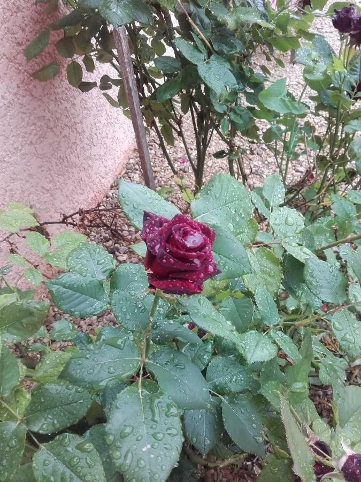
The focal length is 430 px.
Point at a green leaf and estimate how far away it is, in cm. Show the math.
Pixel: (103, 363)
Edge pixels: (61, 377), (138, 352)
Apparent size = √((138 − 61)² + (377 − 352)²) = 81 px
Actual size ≈ 7.7 cm
Depth = focal length × actual size / apparent size = 430 × 7.7 / 81 = 40.9 cm
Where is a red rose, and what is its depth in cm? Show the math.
Pixel: (178, 253)
Edge pixels: (150, 212), (198, 292)
Apparent size = √((198 − 150)² + (292 − 212)²) = 93 px
Actual size ≈ 7.9 cm
Depth = focal length × actual size / apparent size = 430 × 7.9 / 93 = 36.5 cm
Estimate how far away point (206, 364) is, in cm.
55.6
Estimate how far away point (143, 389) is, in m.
0.407
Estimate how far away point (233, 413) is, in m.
0.519
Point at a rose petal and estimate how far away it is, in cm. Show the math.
Pixel: (175, 286)
Edge pixels: (148, 281), (201, 290)
Apparent size = √((201 − 148)² + (290 − 281)²) = 54 px
Actual size ≈ 4.6 cm
Depth = focal length × actual size / apparent size = 430 × 4.6 / 54 = 36.6 cm
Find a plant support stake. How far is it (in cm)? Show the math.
Pixel: (133, 103)
Edge pixels: (119, 28), (151, 188)
Apparent size = √((151 − 119)² + (188 − 28)²) = 163 px
Actual size ≈ 35.0 cm
Depth = focal length × actual size / apparent size = 430 × 35.0 / 163 = 92.3 cm
